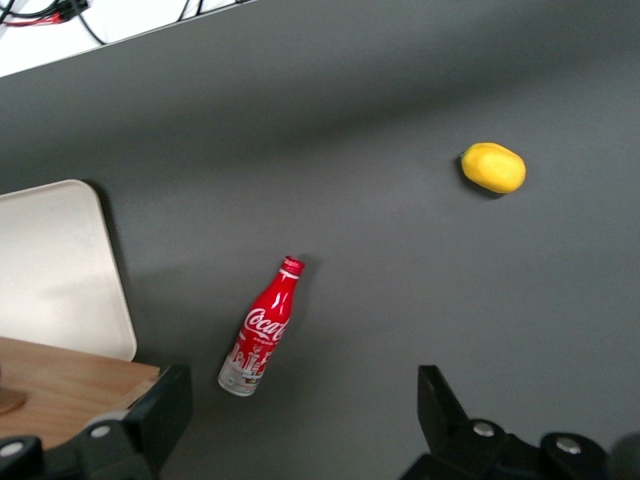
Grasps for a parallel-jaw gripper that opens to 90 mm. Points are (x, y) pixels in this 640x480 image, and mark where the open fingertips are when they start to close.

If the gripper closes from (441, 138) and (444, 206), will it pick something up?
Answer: No

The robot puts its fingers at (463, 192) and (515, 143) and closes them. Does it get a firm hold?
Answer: Yes

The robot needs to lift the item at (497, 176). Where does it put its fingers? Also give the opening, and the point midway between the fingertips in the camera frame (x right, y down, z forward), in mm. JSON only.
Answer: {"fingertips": [[475, 193], [503, 143]], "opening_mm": 72, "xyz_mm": [211, -92, 492]}

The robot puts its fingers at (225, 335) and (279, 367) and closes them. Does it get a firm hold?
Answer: Yes

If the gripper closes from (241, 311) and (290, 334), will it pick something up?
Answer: Yes

